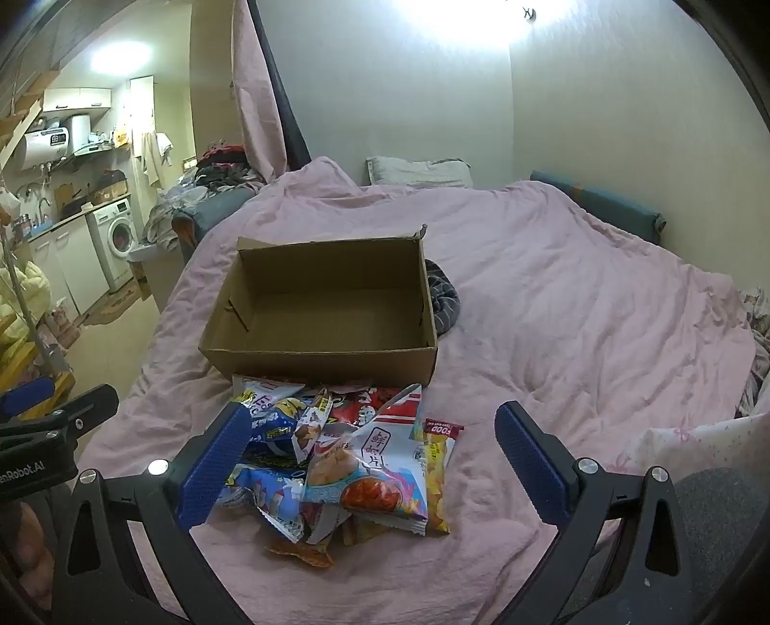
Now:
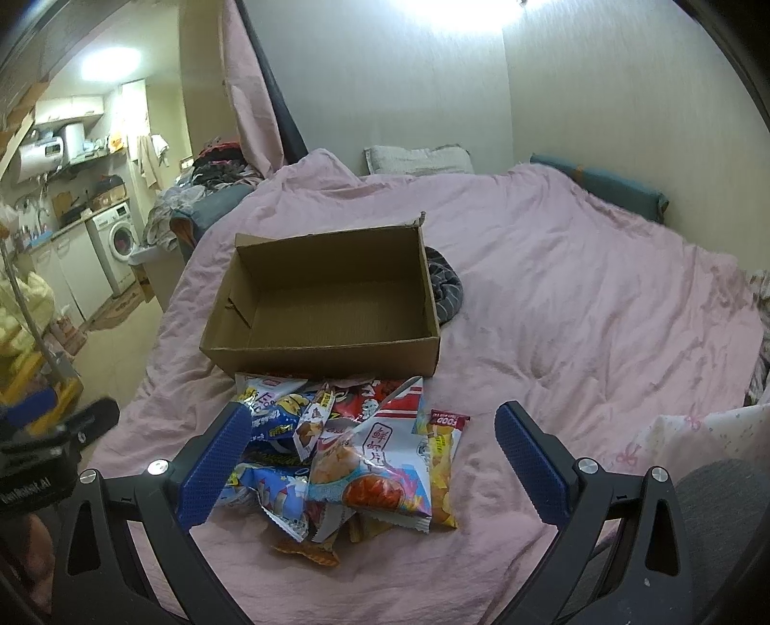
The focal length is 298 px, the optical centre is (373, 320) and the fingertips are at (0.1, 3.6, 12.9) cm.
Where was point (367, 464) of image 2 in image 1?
[366, 467]
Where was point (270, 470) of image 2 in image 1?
[267, 472]
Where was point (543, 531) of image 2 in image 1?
[534, 538]
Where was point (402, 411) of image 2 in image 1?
[400, 417]
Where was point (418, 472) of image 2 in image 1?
[415, 476]
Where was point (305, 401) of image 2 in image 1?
[303, 405]
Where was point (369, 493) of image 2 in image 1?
[367, 495]
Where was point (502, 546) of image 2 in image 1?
[493, 551]
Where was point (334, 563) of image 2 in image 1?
[327, 564]
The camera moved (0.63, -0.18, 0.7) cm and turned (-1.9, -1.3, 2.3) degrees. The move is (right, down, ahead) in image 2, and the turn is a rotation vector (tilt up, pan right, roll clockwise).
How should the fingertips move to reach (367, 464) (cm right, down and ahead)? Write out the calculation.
In image 1: (366, 467)
Lens distortion: small
Without the rotation = (366, 467) rotated by (1.9, 1.3, -2.3) degrees = (378, 455)
Parallax in x = 378 - 367 = 11 px
Pixels from centre = 378 - 373 = 5 px
Depth = (focal length * move right - pixels from centre * move ahead) / parallax = (298 * 0.63 - 5 * 0.7) / 11 = (187.74 - 3.5) / 11 = 184.24 / 11 = 16.7 cm
Right of the camera ≈ -0.3 cm
Down from the camera ≈ 8.8 cm
Offset = (right, down, depth) - fingertips = (-0.3, 8.8, 16.7) - (0.1, 3.6, 12.9) = (-0.4, 5.2, 3.8) cm
Between the fingers? no
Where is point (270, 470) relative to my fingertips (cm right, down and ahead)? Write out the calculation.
In image 1: (267, 472)
Lens distortion: large, but it has little effect on this depth
Without the rotation = (267, 472) rotated by (1.9, 1.3, -2.3) degrees = (282, 463)
Parallax in x = 282 - 270 = 12 px
Pixels from centre = 282 - 373 = -91 px
Depth = (focal length * move right - pixels from centre * move ahead) / parallax = (298 * 0.63 - (-91) * 0.7) / 12 = (187.74 - (-63.7)) / 12 = 251.44 / 12 = 21.0 cm
Right of the camera ≈ -8.4 cm
Down from the camera ≈ 12.3 cm
Offset = (right, down, depth) - fingertips = (-8.4, 12.3, 21.0) - (0.1, 3.6, 12.9) = (-8.5, 8.7, 8.1) cm
Between the fingers? no
